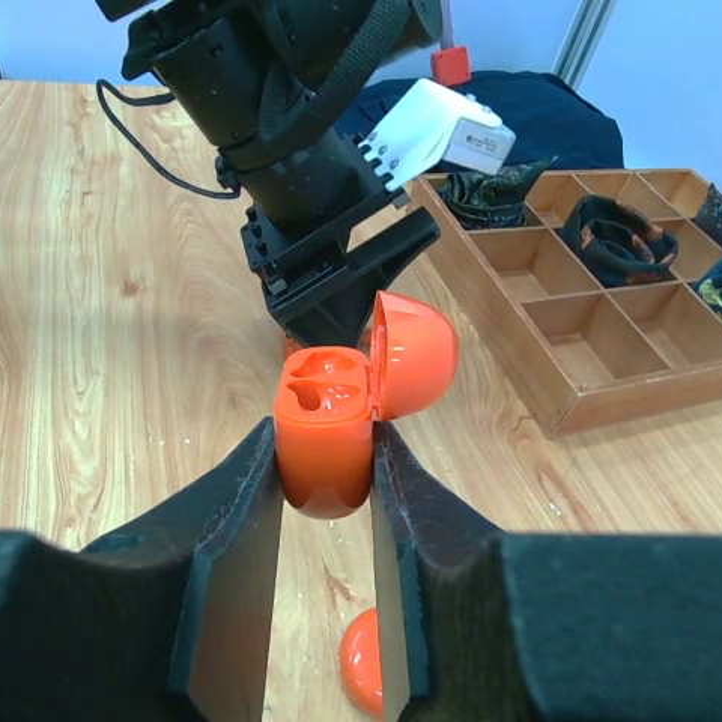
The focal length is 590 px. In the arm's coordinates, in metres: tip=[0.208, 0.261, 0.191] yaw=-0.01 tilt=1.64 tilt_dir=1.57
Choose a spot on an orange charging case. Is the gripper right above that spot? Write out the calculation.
Orange charging case: at (336, 390)
Where the gripper would land: (328, 433)
Gap right in the image ≈ -0.002 m
Gap up in the image ≈ -0.006 m (measured in the arm's xy plane; from this camera angle, the point appears above the landing spot)
Image right, in the arm's axes = (cos(yaw), sin(yaw)) = (cos(-0.01), sin(-0.01)) = (1.000, -0.010)
Image up, in the arm's axes = (-sin(yaw), cos(yaw)) = (0.010, 1.000)
Move = gap right * image right + gap up * image up = -0.002 * (1.000, -0.010) + (-0.006) * (0.010, 1.000) = (-0.002, -0.006) m
Goal = tip + move = (0.208, 0.261) + (-0.002, -0.006) = (0.206, 0.255) m
Distance to move = sqrt((-0.002)^2 + (-0.006)^2) = 0.006 m
Lined up (within 0.02 m)? 0.006 < 0.02, so yes
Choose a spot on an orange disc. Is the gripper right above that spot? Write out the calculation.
Orange disc: at (360, 643)
Where the gripper would land: (328, 433)
Gap right in the image ≈ 0.044 m
Gap up in the image ≈ 0.004 m
Image right, in the arm's axes = (cos(yaw), sin(yaw)) = (cos(-0.01), sin(-0.01)) = (1.000, -0.010)
Image up, in the arm's axes = (-sin(yaw), cos(yaw)) = (0.010, 1.000)
Move = gap right * image right + gap up * image up = 0.044 * (1.000, -0.010) + 0.004 * (0.010, 1.000) = (0.044, 0.004) m
Goal = tip + move = (0.208, 0.261) + (0.044, 0.004) = (0.252, 0.265) m
Distance to move = sqrt(0.044^2 + 0.004^2) = 0.044 m
Lined up (within 0.02 m)? 0.044 >= 0.02, so no
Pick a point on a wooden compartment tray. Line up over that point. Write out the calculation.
Wooden compartment tray: at (593, 354)
Where the gripper would land: (328, 433)
Gap right in the image ≈ 0.240 m
Gap up in the image ≈ 0.239 m
Image right, in the arm's axes = (cos(yaw), sin(yaw)) = (cos(-0.01), sin(-0.01)) = (1.000, -0.010)
Image up, in the arm's axes = (-sin(yaw), cos(yaw)) = (0.010, 1.000)
Move = gap right * image right + gap up * image up = 0.240 * (1.000, -0.010) + 0.239 * (0.010, 1.000) = (0.242, 0.237) m
Goal = tip + move = (0.208, 0.261) + (0.242, 0.237) = (0.450, 0.498) m
Distance to move = sqrt(0.242^2 + 0.237^2) = 0.339 m
Lined up before the move (within 0.02 m)? 0.339 >= 0.02, so no
